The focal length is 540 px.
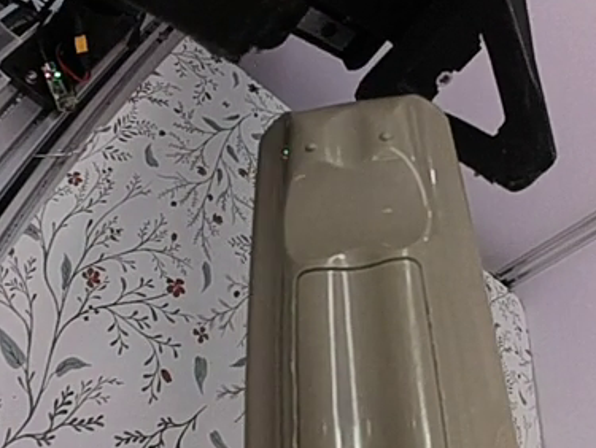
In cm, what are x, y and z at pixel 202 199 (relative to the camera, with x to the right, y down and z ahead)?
(-9.5, -2.4, 53.6)

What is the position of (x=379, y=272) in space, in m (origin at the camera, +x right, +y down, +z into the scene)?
(0.015, 0.009, 0.097)

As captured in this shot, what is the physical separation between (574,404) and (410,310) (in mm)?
751

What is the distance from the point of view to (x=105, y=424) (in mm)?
354

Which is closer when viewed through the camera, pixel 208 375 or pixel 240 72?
pixel 208 375

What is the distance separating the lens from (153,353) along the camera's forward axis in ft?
1.355

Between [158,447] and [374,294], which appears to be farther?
[158,447]

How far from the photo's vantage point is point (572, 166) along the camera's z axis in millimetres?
775

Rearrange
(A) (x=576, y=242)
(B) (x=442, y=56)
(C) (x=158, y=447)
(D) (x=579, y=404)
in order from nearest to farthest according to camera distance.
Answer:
(B) (x=442, y=56) < (C) (x=158, y=447) < (D) (x=579, y=404) < (A) (x=576, y=242)

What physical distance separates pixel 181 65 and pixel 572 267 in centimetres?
69.6

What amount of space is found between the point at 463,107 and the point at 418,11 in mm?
613

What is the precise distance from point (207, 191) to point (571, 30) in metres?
0.513

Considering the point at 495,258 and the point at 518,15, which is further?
the point at 495,258

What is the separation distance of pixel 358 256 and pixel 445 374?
27mm

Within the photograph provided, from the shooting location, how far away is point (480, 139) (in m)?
0.139

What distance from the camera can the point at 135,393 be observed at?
0.384 m

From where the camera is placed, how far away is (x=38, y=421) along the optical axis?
1.064 ft

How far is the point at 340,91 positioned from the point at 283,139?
65.7 cm

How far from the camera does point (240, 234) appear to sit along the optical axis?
1.793ft

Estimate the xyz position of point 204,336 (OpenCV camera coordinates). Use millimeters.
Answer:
(-81, 95, 453)

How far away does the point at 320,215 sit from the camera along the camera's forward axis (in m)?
0.106

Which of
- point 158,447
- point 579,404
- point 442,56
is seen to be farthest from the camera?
point 579,404

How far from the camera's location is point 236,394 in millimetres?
440
